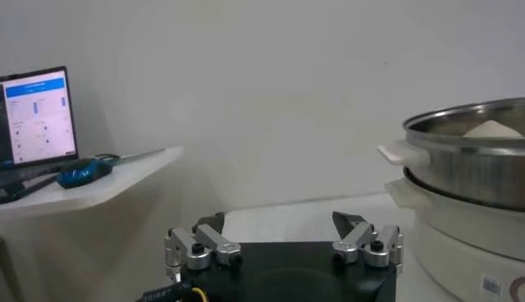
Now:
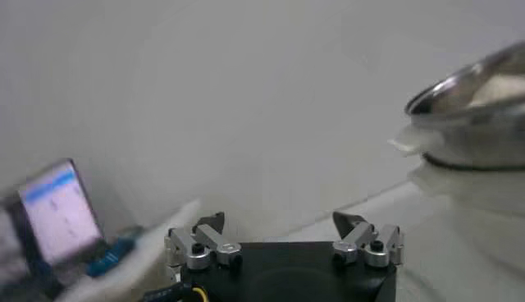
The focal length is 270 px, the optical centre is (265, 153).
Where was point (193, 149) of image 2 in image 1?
[191, 98]
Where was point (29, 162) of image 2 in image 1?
[19, 57]
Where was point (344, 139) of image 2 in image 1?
[338, 135]
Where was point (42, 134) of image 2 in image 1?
[40, 32]
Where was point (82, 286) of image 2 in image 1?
[49, 191]
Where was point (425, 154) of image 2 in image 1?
[406, 168]
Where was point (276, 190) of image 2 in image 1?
[258, 163]
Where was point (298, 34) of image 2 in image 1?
[328, 19]
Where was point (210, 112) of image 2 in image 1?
[219, 67]
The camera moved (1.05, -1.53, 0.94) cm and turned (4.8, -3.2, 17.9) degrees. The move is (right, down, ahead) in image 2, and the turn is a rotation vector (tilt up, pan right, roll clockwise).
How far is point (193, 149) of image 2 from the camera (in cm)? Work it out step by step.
Same point in image 1: (191, 98)
Lens distortion: small
With the camera's turn undone = (191, 98) rotated by (-4.8, 3.2, -17.9) degrees = (198, 144)
Disparity in x = 198 − 193 = 5 px, too small to triangulate
Depth by eye ≈ 72.2 cm
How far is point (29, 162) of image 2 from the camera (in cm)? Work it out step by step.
Same point in image 1: (19, 57)
Lens distortion: small
With the camera's turn undone = (19, 57) rotated by (-4.8, 3.2, -17.9) degrees = (35, 158)
Disparity in x = 35 − 29 = 6 px, too small to triangulate
Depth by eye ≈ 79.3 cm
